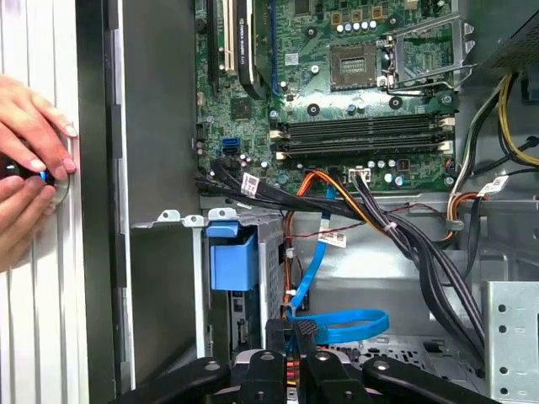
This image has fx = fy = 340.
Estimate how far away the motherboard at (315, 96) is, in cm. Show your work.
Actual span ≈ 24.7 cm
Opposite edges: (197, 96), (457, 96)
Span in pixels = 457 − 197 = 260 px
Depth = focal length × actual span ÷ span in pixels = 340 × 24.7 ÷ 260 = 32.3 cm
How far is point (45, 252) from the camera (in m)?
0.415
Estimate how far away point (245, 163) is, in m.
0.327
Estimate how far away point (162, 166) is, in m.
0.268
